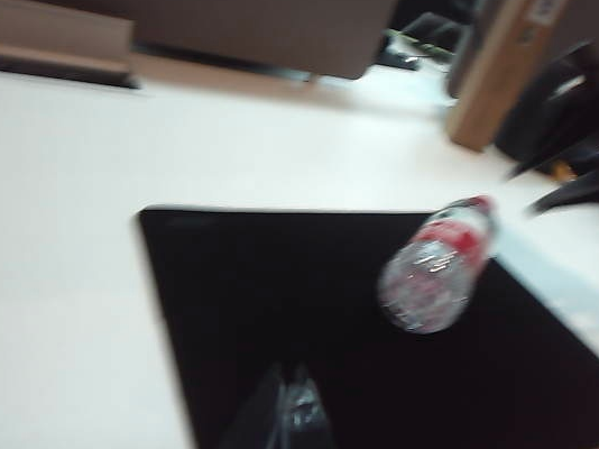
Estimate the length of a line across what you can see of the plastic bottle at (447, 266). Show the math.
Physical size: about 6.0 cm
Edges: (414, 236), (472, 289)
Size in the image = sqrt((472 - 414)^2 + (289 - 236)^2) = 79 px
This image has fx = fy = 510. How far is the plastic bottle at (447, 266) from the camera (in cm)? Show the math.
Depth = focal length * physical size / size in the image = 510 * 6.0 / 79 = 38.7 cm
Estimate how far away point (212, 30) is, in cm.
73.6
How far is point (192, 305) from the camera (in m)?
0.33
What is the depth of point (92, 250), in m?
0.35
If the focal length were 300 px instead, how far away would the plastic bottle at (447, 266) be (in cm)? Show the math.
Depth = focal length * physical size / size in the image = 300 * 6.0 / 79 = 22.8 cm
